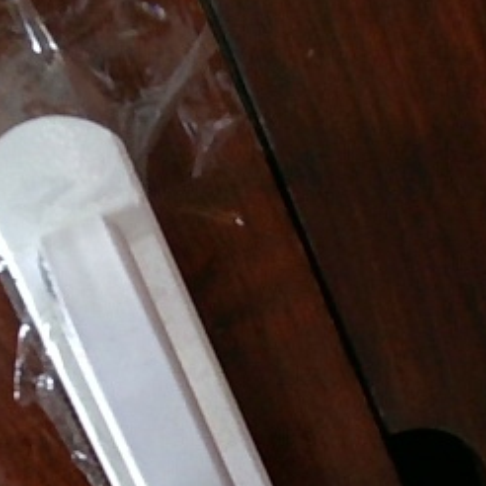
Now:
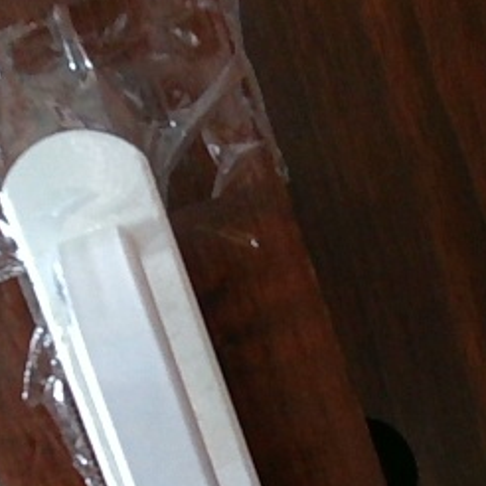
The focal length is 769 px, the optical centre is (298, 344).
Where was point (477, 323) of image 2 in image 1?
out of view
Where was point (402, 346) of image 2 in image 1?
[468, 332]
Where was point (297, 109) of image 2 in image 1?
[316, 16]
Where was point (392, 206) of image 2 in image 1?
[447, 145]
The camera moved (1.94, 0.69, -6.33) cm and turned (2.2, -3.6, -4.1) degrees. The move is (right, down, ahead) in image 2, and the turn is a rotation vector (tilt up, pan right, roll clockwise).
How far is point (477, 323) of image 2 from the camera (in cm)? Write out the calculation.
In image 1: out of view, so can't triangulate
Estimated depth: about 25.1 cm
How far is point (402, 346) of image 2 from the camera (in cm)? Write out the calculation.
In image 1: (468, 332)
Lens distortion: small
Corrected for the turn = (468, 332) rotated by (-2.2, 3.6, 4.1) degrees = (519, 376)
Disparity in x = 519 - 402 = 117 px
Pixels from centre = 519 - 298 = 221 px
Depth = (focal length * move right - pixels from centre * move ahead) / disparity = (769 * 1.94 - 221 * (-6.33)) / 117 = (1491.86 - (-1398.93)) / 117 = 2890.79 / 117 = 24.7 cm
